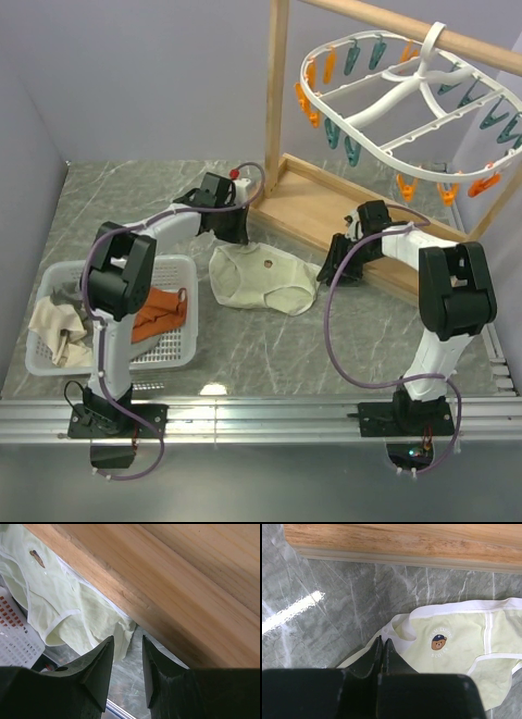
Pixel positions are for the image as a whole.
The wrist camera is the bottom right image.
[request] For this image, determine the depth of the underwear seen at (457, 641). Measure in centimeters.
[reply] 20.7 centimeters
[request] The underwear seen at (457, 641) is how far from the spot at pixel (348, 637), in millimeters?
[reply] 138 millimeters
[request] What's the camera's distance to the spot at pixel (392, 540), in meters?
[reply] 0.108 meters
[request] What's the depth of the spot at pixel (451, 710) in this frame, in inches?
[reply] 1.1 inches
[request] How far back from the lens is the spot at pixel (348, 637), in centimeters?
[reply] 16.5 centimeters
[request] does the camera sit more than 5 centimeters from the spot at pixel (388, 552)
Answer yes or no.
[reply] yes
